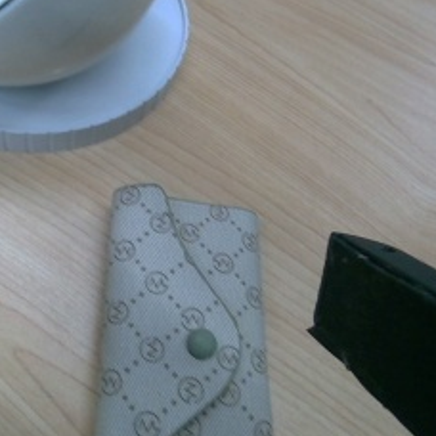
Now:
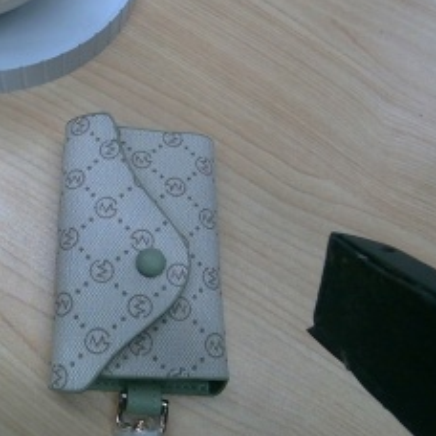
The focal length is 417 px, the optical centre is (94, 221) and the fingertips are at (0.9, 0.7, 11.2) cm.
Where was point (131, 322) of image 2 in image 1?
[181, 406]
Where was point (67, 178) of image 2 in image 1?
[116, 249]
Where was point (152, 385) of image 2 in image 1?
out of view
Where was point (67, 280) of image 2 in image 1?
[116, 357]
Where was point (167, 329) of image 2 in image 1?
[217, 415]
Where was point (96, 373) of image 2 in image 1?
out of view
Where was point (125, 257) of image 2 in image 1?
[175, 336]
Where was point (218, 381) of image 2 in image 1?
out of view
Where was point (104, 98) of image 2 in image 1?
[147, 164]
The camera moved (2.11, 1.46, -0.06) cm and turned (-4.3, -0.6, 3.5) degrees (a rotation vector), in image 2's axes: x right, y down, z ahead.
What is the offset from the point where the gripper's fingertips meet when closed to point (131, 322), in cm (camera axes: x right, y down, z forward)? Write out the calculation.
Same point in image 1: (181, 406)
Lens distortion: small
Corrected for the turn = (181, 406) rotated by (4.3, 0.6, -3.5) degrees = (193, 365)
Shift in x = 193 − 131 = 62 px
Pixels from centre = 193 − 94 = 99 px
Depth = (focal length × move right − pixels from centre × move ahead) ÷ shift = (417 × 2.11 − 99 × (-0.06)) ÷ 62 = (879.87 − (-5.94)) ÷ 62 = 885.81 ÷ 62 = 14.3 cm
Right of the camera = (x − centre x) × depth ÷ focal length = (131 − 94) × 14.3 ÷ 417 = 1.3 cm
Down from the camera = (y − centre y) × depth ÷ focal length = (322 − 221) × 14.3 ÷ 417 = 3.5 cm
From the fingertips = (right, down, depth) − fingertips = (1.3, 3.5, 14.3) − (0.9, 0.7, 11.2) = (0.4, 2.8, 3.1) cm
Between the fingers? no
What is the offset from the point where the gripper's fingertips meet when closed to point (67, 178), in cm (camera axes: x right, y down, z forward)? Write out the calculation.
Same point in image 1: (116, 249)
Lens distortion: small
Corrected for the turn = (116, 249) rotated by (4.3, 0.6, -3.5) degrees = (121, 216)
Shift in x = 121 − 67 = 54 px
Pixels from centre = 121 − 94 = 27 px
Depth = (focal length × move right − pixels from centre × move ahead) ÷ shift = (417 × 2.11 − 27 × (-0.06)) ÷ 54 = (879.87 − (-1.62)) ÷ 54 = 881.49 ÷ 54 = 16.3 cm
Right of the camera = (x − centre x) × depth ÷ focal length = (67 − 94) × 16.3 ÷ 417 = -1.1 cm
Down from the camera = (y − centre y) × depth ÷ focal length = (178 − 221) × 16.3 ÷ 417 = -1.7 cm
From the fingertips = (right, down, depth) − fingertips = (-1.1, -1.7, 16.3) − (0.9, 0.7, 11.2) = (-2.0, -2.4, 5.1) cm
Between the fingers? no
